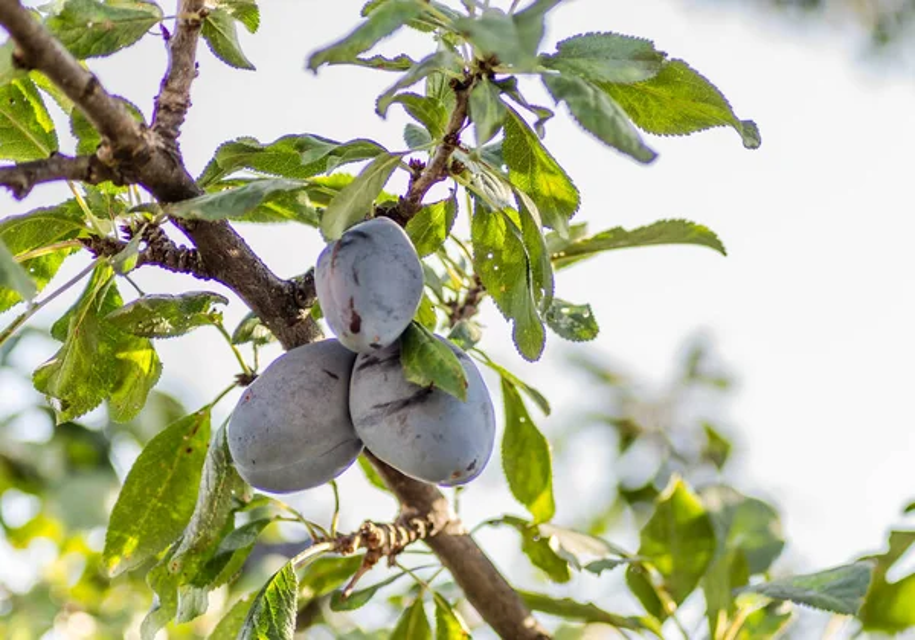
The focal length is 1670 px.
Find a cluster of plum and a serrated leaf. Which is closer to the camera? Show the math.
Cluster of plum: at (359, 383), depth ≈ 41.8 cm
Serrated leaf: at (285, 156), depth ≈ 46.2 cm
Comparison: 41.8 < 46.2
Closer to the camera: cluster of plum
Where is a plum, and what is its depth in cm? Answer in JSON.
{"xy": [296, 421], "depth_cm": 42.0}
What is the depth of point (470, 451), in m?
0.417
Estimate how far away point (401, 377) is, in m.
0.413
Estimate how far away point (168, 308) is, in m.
0.449
